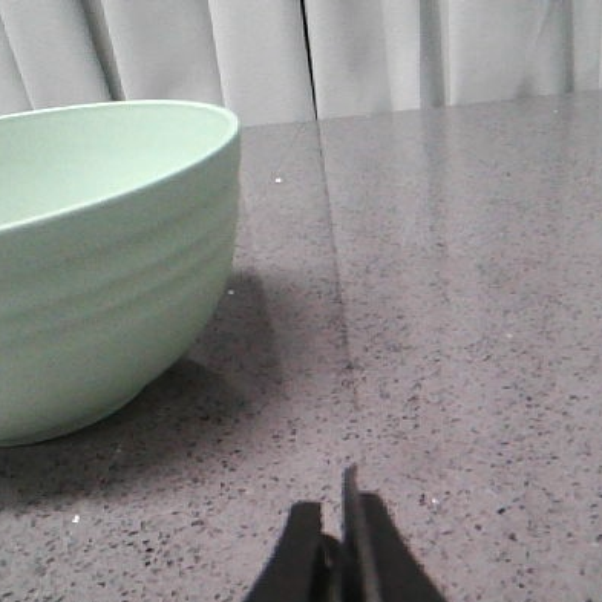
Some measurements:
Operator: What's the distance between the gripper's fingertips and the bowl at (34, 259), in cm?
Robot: 13.5 centimeters
